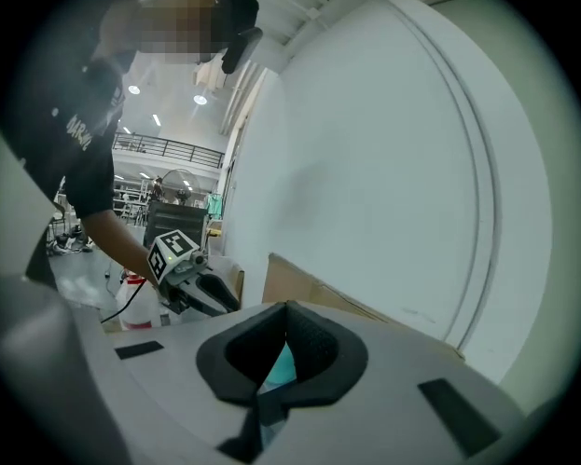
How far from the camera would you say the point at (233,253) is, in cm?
Approximately 124.6 centimeters

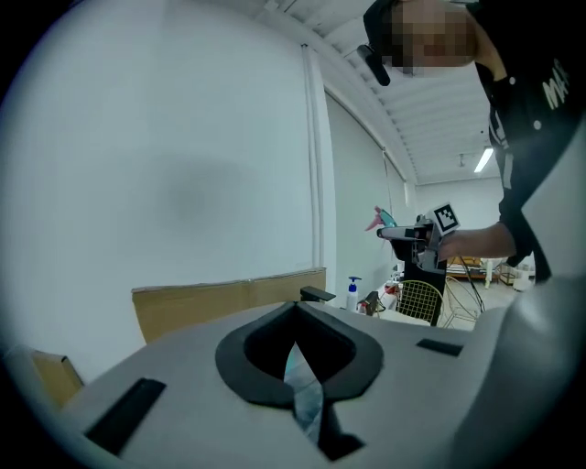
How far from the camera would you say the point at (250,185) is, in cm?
Approximately 40.1 centimeters

